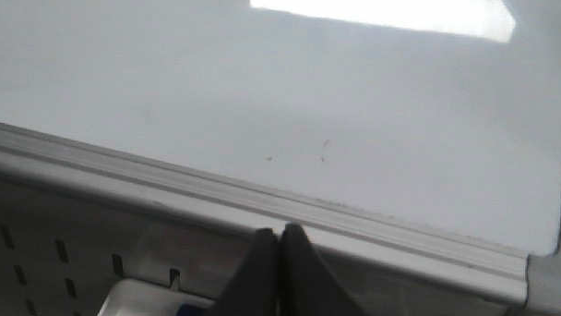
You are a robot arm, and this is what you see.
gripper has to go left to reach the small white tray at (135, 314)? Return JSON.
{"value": true}
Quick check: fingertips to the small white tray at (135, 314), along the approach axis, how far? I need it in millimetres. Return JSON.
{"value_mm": 139}
